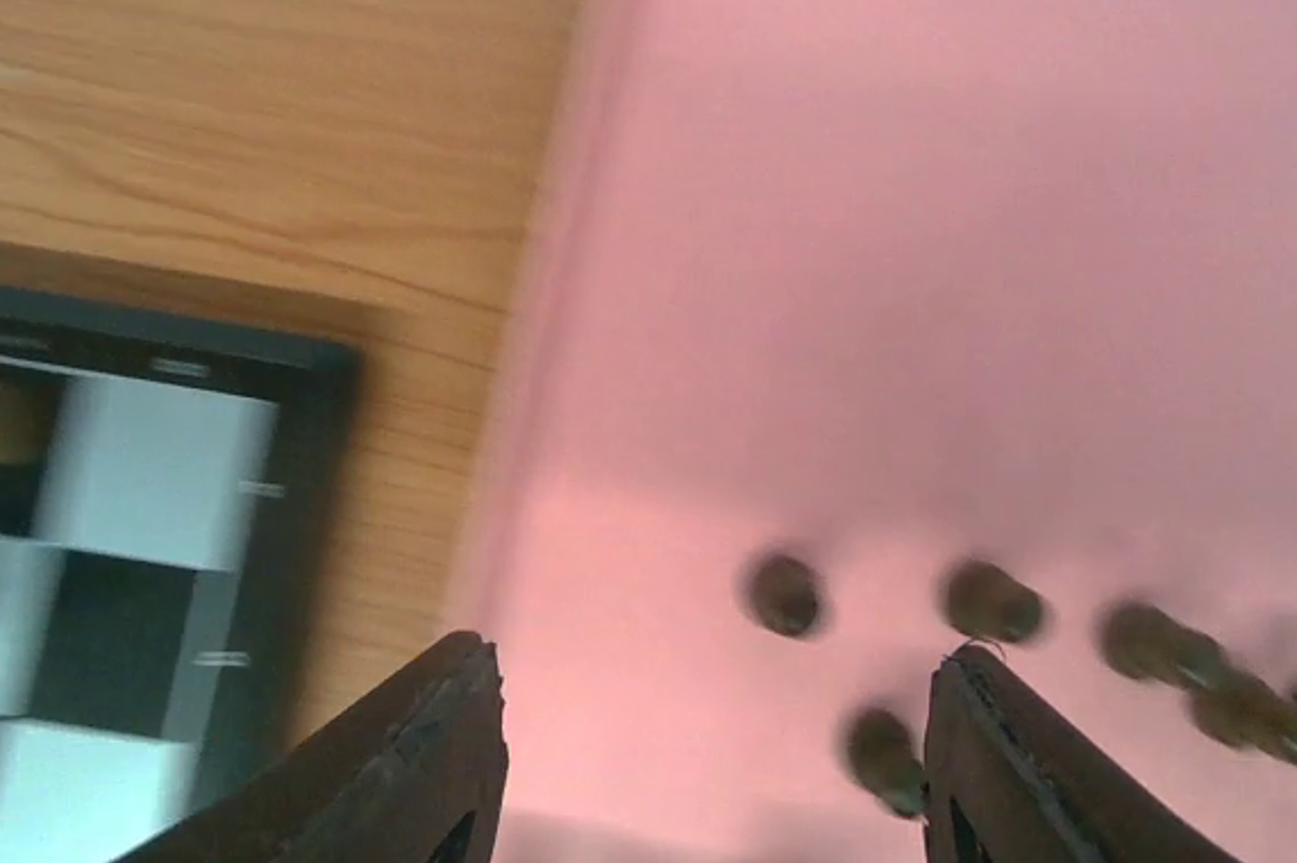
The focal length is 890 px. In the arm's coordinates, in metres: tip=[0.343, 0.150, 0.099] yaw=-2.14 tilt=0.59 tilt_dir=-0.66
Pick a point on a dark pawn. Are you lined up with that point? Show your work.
Dark pawn: pixel (880, 759)
Going straight down, the gripper lands at: (700, 602)
Error right in the picture ~ 0.034 m
Error up in the picture ~ -0.029 m
Picture right, in the arm's axes = (cos(yaw), sin(yaw)) = (cos(-2.14), sin(-2.14)) = (-0.539, -0.842)
Picture up, in the arm's axes = (-sin(yaw), cos(yaw)) = (0.842, -0.539)
Move = error right * picture right + error up * picture up = 0.034 * (-0.539, -0.842) + (-0.029) * (0.842, -0.539) = (-0.043, -0.013) m
Goal = tip + move = (0.343, 0.150) + (-0.043, -0.013) = (0.300, 0.137) m
Distance to move = sqrt((-0.043)**2 + (-0.013)**2) = 0.045 m
Lined up (within 0.02 m)? 0.045 >= 0.02, so no
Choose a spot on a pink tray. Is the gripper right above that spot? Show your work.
Pink tray: pixel (991, 207)
Going straight down, the gripper lands at: (700, 602)
Error right in the picture ~ 0.063 m
Error up in the picture ~ 0.084 m
Picture right, in the arm's axes = (cos(yaw), sin(yaw)) = (cos(-2.14), sin(-2.14)) = (-0.539, -0.842)
Picture up, in the arm's axes = (-sin(yaw), cos(yaw)) = (0.842, -0.539)
Move = error right * picture right + error up * picture up = 0.063 * (-0.539, -0.842) + 0.084 * (0.842, -0.539) = (0.037, -0.098) m
Goal = tip + move = (0.343, 0.150) + (0.037, -0.098) = (0.380, 0.052) m
Distance to move = sqrt(0.037**2 + (-0.098)**2) = 0.105 m
Lined up (within 0.02 m)? 0.105 >= 0.02, so no
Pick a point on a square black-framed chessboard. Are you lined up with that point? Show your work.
Square black-framed chessboard: pixel (162, 448)
Going straight down, the gripper lands at: (700, 602)
Error right in the picture ~ -0.102 m
Error up in the picture ~ 0.029 m
Picture right, in the arm's axes = (cos(yaw), sin(yaw)) = (cos(-2.14), sin(-2.14)) = (-0.539, -0.842)
Picture up, in the arm's axes = (-sin(yaw), cos(yaw)) = (0.842, -0.539)
Move = error right * picture right + error up * picture up = -0.102 * (-0.539, -0.842) + 0.029 * (0.842, -0.539) = (0.079, 0.070) m
Goal = tip + move = (0.343, 0.150) + (0.079, 0.070) = (0.422, 0.220) m
Distance to move = sqrt(0.079**2 + 0.070**2) = 0.106 m
Lined up (within 0.02 m)? 0.106 >= 0.02, so no
